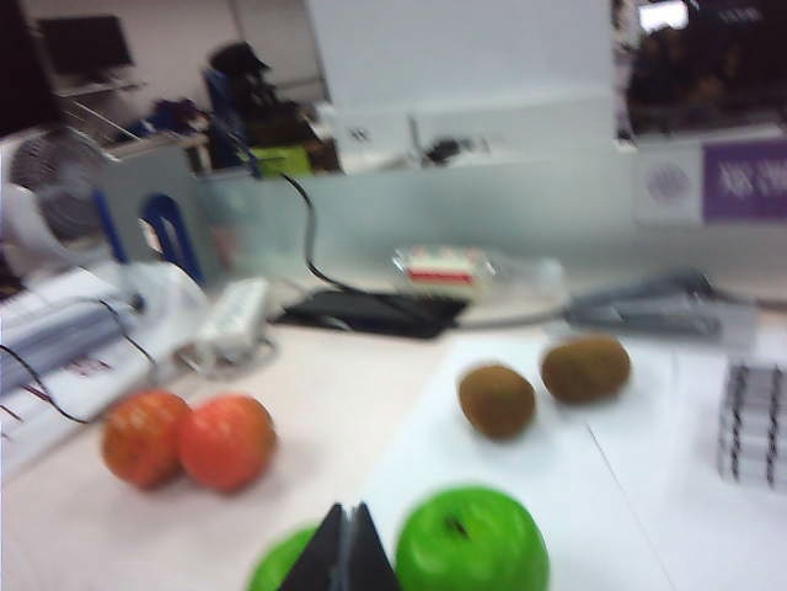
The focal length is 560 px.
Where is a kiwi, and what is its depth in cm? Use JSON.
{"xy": [496, 397], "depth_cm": 42.7}
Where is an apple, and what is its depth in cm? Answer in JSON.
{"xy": [469, 538], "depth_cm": 27.8}
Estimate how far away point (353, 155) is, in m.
1.043
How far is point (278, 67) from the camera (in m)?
5.348
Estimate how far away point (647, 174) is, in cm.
55.9
